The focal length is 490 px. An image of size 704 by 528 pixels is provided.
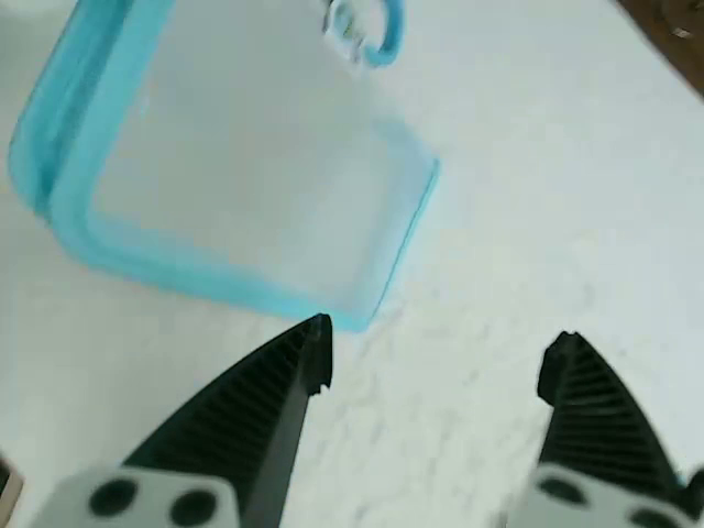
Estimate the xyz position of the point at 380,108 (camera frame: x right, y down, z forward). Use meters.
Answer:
(0.012, -0.105, 0.335)

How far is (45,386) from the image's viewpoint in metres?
0.28

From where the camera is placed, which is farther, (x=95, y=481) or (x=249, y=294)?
(x=249, y=294)

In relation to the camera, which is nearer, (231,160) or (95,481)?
(95,481)

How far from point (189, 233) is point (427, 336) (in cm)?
16.2

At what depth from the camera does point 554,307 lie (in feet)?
1.09

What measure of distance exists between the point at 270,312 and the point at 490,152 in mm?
184

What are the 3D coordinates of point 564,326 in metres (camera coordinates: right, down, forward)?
(0.135, 0.041, 0.332)

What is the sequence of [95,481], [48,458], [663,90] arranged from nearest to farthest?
[95,481] → [48,458] → [663,90]

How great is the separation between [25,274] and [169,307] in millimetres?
83

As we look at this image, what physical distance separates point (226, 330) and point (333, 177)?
0.388ft

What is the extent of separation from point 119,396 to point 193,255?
0.298 feet

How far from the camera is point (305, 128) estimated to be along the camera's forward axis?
0.33 m

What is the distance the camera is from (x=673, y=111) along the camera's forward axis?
37.0 cm

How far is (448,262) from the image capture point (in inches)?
12.86

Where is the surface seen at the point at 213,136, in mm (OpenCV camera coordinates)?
(-94, -81, 316)

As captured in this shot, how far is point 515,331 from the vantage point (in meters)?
0.33

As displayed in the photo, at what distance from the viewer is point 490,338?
0.32m

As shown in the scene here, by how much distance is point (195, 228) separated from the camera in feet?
1.00

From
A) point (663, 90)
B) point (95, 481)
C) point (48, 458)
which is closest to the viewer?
point (95, 481)

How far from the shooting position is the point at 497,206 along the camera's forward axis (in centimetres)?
33.8

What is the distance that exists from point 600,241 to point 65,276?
0.34 m
